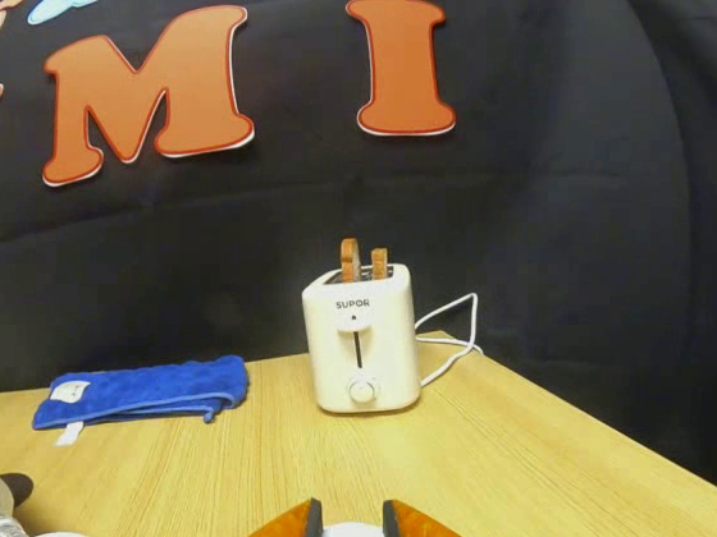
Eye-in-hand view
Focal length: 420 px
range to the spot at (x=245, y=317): 25 inches
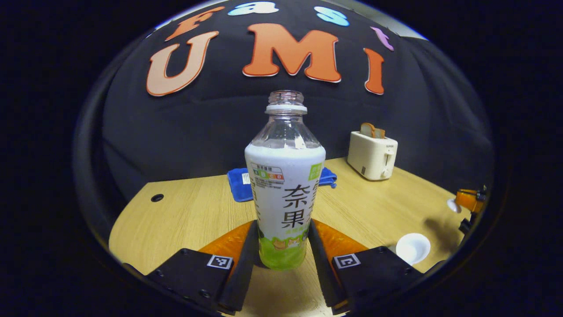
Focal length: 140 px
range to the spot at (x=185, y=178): 18 inches
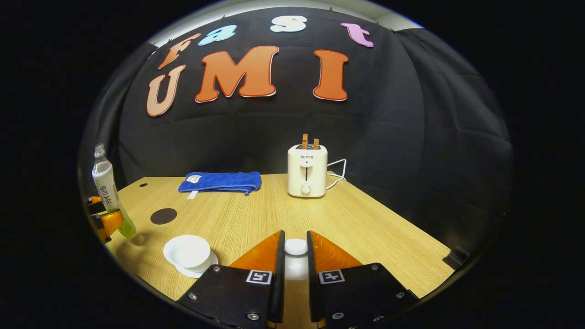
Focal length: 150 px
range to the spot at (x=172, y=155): 21 inches
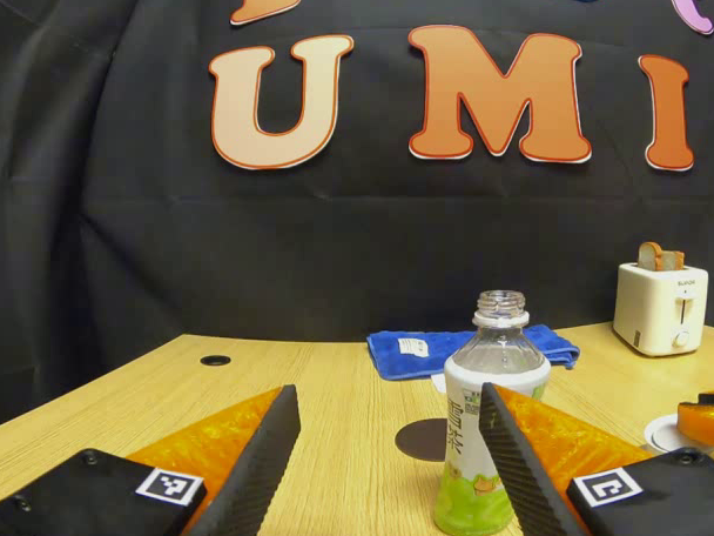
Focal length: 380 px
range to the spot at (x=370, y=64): 23 inches
